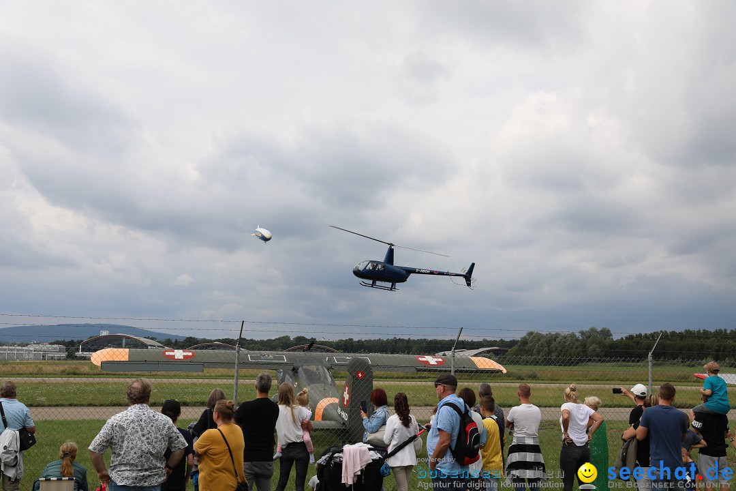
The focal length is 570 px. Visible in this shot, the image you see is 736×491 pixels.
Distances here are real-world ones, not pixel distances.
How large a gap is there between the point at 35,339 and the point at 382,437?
19.3ft

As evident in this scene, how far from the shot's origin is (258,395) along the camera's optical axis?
619 centimetres

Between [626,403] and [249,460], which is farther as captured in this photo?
[626,403]

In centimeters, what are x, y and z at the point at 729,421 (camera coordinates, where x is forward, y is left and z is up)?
(1559, -992, -483)

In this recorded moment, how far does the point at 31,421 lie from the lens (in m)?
6.16

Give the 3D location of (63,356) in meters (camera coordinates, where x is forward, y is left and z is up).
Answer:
(9.98, 5.35, -1.96)

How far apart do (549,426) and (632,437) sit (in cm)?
796

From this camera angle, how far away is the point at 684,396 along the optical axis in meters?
19.5

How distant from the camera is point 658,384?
17516 millimetres

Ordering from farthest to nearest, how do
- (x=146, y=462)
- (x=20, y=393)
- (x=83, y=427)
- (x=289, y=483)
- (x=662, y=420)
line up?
(x=20, y=393)
(x=83, y=427)
(x=289, y=483)
(x=662, y=420)
(x=146, y=462)

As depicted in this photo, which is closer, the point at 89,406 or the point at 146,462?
the point at 146,462

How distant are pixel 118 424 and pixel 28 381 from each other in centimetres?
2215

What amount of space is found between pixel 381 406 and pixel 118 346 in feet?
21.5

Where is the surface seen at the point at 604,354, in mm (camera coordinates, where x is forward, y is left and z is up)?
(11523, -4791, -2205)

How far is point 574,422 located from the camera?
6609mm

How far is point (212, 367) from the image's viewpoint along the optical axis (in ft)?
41.0

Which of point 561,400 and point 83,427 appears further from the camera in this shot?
point 561,400

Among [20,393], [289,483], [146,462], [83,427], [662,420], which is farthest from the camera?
[20,393]

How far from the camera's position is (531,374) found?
12.4m

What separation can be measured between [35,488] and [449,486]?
3.73 metres

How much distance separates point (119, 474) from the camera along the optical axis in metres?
4.29

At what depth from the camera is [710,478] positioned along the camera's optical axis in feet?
22.3

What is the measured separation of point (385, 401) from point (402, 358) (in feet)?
27.6
